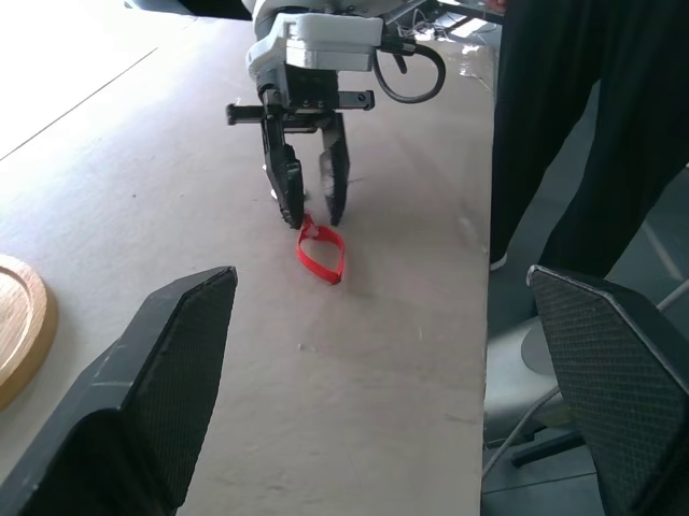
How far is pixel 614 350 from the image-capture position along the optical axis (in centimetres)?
7.2

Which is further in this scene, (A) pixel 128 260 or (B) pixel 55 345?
(A) pixel 128 260

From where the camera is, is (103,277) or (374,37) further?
(103,277)

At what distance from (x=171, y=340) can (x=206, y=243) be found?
225 mm

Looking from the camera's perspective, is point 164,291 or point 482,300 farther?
point 482,300

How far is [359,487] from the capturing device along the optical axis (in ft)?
0.602

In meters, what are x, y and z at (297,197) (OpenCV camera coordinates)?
(-0.030, -0.041, 0.277)

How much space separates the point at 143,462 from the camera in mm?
61

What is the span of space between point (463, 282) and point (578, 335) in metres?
0.183

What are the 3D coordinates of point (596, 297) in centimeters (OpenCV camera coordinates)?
(4.6, 0.7, 7.7)

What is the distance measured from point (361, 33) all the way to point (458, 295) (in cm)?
15.4

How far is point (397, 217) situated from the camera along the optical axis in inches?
11.91

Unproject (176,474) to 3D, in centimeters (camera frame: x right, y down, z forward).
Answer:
(-2.7, 3.5, 6.8)

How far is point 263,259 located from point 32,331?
0.422 feet

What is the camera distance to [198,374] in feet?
0.251

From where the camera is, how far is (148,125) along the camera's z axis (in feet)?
1.274

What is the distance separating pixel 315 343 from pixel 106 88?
388mm

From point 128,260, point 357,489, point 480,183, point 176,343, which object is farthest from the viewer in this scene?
point 480,183

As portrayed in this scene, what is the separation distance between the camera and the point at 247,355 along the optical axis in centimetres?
22.6

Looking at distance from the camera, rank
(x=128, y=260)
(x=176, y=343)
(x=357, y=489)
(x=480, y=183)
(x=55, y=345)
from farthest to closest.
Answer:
1. (x=480, y=183)
2. (x=128, y=260)
3. (x=55, y=345)
4. (x=357, y=489)
5. (x=176, y=343)

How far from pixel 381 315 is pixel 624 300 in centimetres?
17.6

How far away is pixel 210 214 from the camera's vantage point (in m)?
0.301

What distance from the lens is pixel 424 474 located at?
7.38 inches
